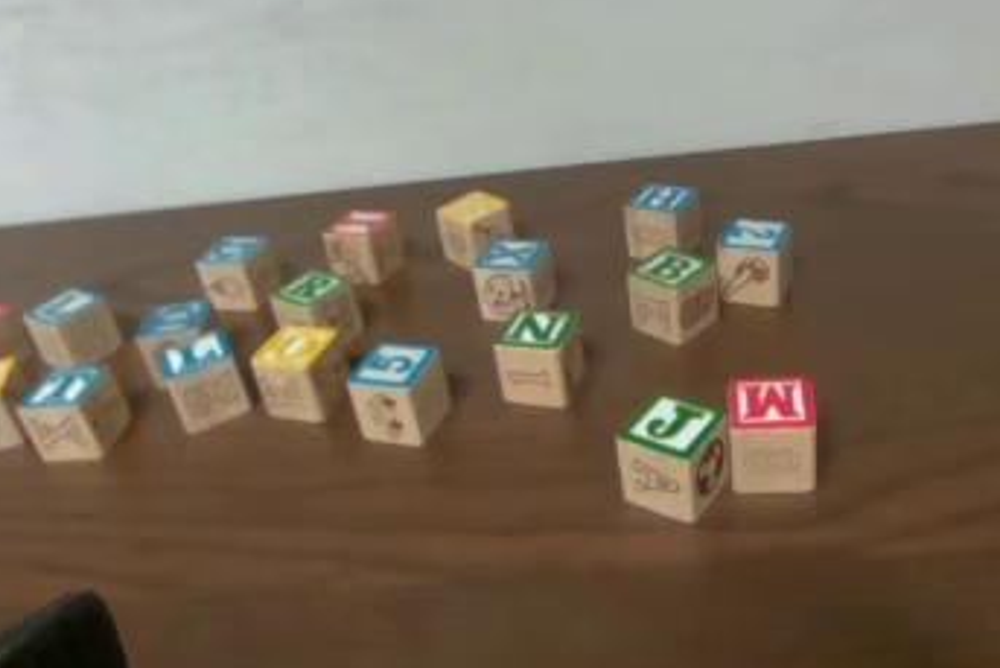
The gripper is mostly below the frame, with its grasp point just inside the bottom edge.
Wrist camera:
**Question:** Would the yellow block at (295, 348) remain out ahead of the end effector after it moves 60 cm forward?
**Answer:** No

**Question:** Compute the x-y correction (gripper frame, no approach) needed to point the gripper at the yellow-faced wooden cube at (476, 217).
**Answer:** Shift 5.4 cm left and 9.3 cm down.

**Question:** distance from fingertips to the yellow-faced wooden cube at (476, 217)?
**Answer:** 42.0 cm in a straight line.

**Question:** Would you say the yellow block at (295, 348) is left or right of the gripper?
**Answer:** Should be left.

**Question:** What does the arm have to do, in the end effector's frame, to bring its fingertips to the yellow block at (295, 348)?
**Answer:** Go 12.3 cm left, 11.5 cm down and 29.5 cm forward.

